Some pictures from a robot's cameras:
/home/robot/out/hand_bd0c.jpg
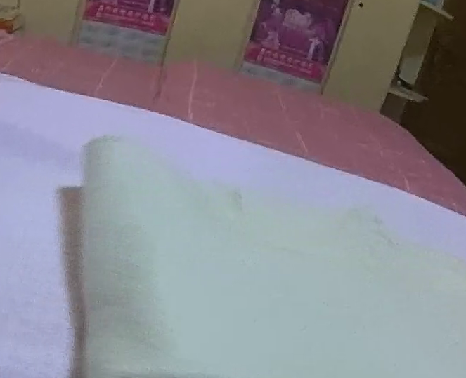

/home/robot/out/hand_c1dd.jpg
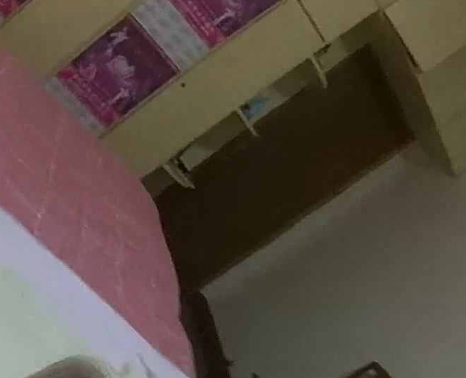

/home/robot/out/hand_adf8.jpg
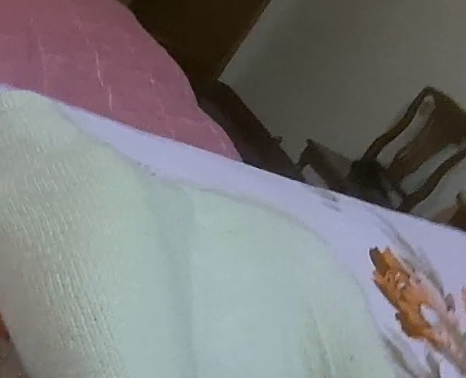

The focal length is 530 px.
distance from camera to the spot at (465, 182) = 7.4 ft
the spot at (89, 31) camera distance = 4.5 ft
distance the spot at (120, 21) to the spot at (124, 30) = 0.3 ft
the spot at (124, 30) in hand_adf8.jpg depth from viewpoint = 5.1 ft
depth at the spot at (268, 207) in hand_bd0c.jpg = 0.9 ft
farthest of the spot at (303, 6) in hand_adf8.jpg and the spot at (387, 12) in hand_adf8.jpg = the spot at (303, 6) in hand_adf8.jpg
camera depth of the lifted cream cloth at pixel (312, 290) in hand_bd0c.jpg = 0.7 ft
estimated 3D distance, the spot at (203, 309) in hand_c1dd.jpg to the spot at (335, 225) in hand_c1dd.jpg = 3.6 ft
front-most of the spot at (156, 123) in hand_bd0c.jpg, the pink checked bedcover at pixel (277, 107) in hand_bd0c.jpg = the spot at (156, 123) in hand_bd0c.jpg
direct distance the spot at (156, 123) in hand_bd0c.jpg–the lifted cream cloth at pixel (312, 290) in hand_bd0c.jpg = 0.6 ft
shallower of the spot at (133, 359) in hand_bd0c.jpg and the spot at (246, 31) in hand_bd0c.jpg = the spot at (133, 359) in hand_bd0c.jpg
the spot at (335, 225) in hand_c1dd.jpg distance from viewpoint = 11.8 ft
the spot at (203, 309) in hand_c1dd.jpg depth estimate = 12.1 ft
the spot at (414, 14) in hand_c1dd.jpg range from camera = 8.7 ft
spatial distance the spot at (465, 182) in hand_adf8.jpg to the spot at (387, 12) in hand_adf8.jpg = 3.4 ft
